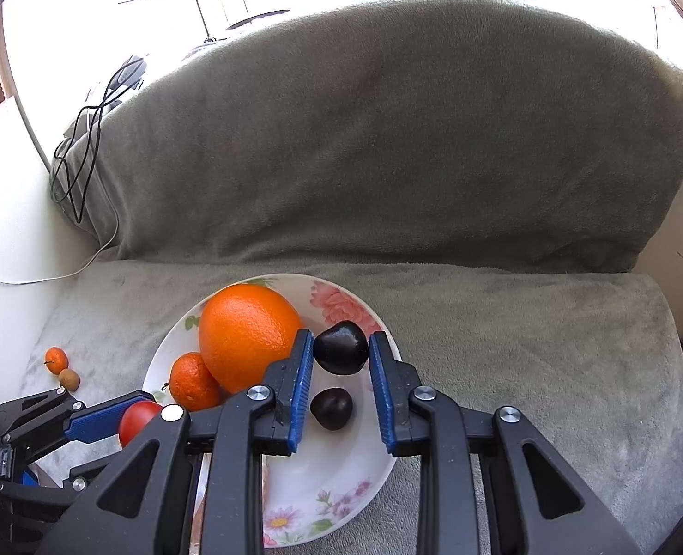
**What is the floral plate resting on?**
A grey fabric-covered seat

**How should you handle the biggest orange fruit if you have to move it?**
Open the jaws wide, grip it gently around its middle and lift slowly so it doesn't roll away.

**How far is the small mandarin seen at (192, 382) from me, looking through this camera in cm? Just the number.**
14.6

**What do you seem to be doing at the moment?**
I seem to be picking up a dark, round fruit with my gripper.

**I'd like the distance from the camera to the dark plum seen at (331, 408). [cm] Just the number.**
14.3

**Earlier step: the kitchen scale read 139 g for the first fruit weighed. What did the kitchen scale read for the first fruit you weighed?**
The scale read 139 g for the first fruit.

